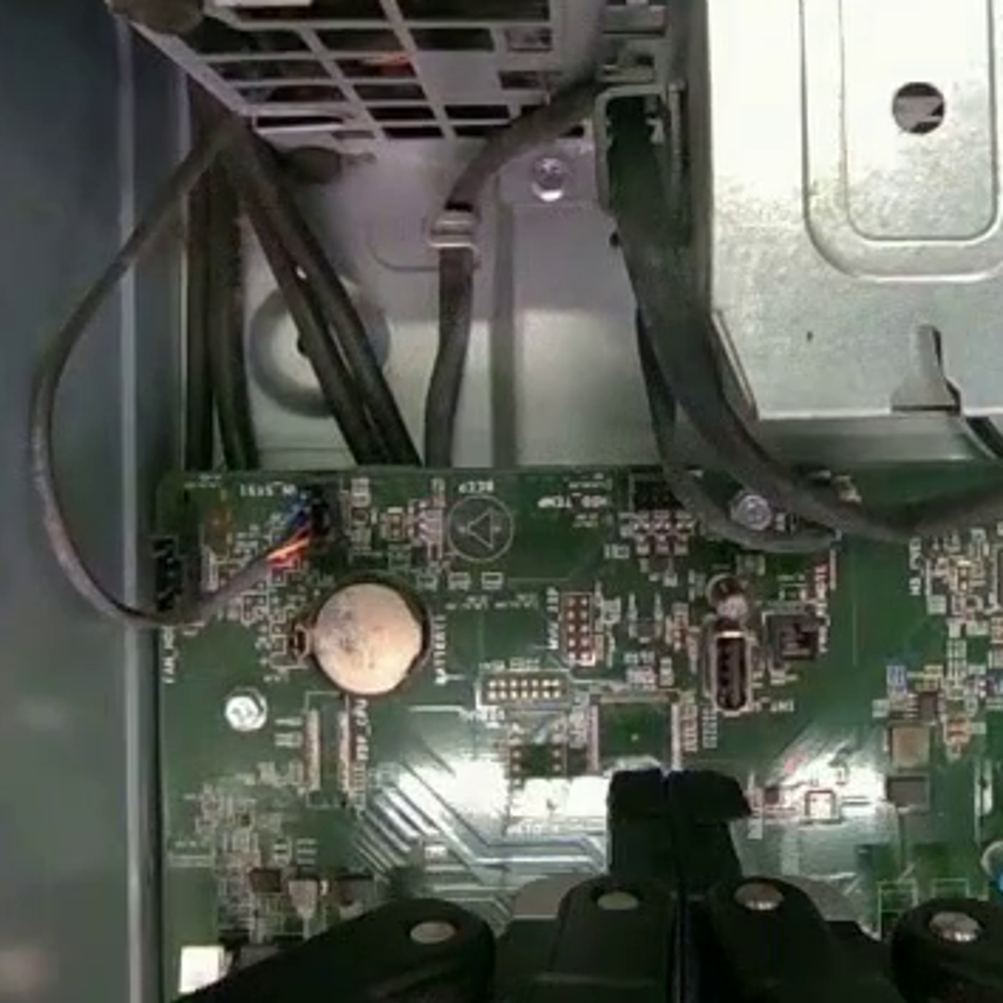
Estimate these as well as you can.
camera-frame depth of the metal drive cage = 5.1 inches
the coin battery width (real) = 0.8 inches
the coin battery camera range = 8.0 inches
